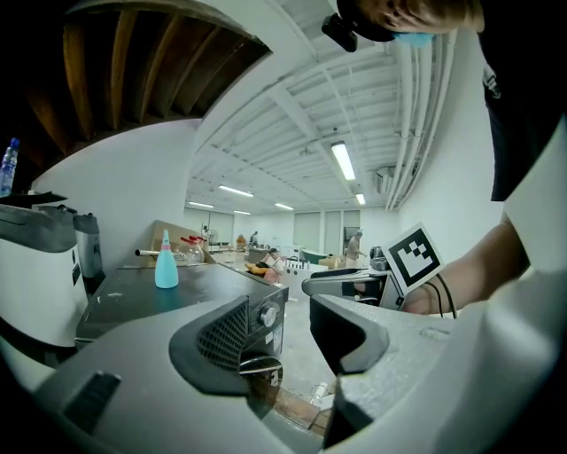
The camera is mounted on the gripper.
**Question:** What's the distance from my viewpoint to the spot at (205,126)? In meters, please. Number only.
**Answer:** 1.40

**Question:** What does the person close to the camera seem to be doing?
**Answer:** They seem to be using a hand-held gripper near a dark appliance with a knob on its front.

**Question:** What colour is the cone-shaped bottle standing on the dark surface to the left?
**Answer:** The cone-shaped bottle is light blue.

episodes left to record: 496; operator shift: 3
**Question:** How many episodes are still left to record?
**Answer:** 496 episodes

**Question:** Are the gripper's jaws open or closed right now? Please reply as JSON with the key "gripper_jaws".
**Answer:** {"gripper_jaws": "open"}

